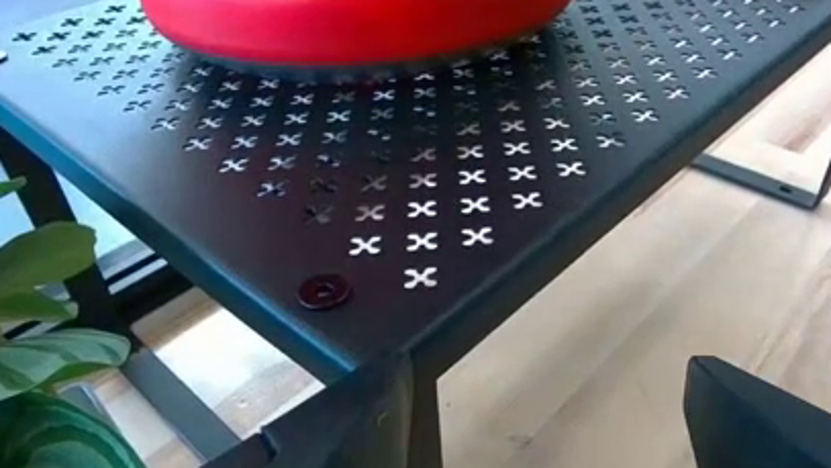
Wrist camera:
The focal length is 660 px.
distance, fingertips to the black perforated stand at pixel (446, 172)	7.0 centimeters
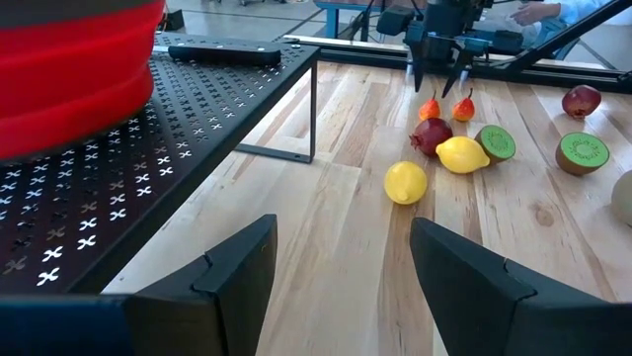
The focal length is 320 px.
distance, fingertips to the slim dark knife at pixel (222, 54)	23.9 centimeters
